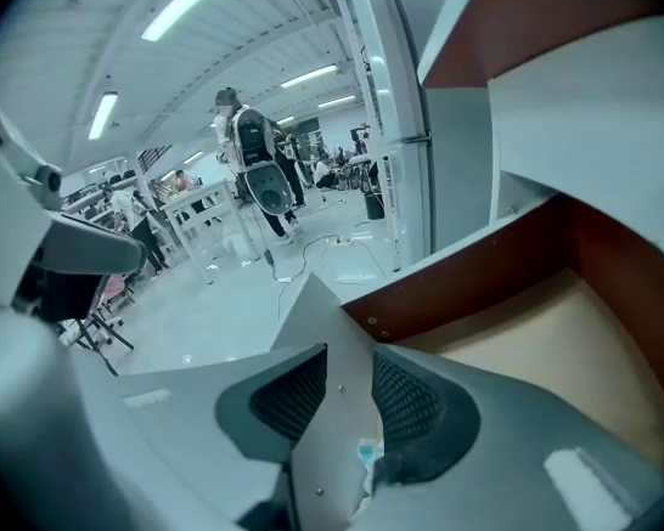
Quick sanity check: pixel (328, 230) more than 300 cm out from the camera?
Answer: No.
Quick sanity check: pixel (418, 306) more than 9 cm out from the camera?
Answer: Yes.
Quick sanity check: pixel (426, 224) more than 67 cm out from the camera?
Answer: No.
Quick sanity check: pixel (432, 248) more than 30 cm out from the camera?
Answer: Yes.
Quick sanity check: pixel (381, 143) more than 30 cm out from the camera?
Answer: Yes.
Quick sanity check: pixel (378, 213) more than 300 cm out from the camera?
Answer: No.
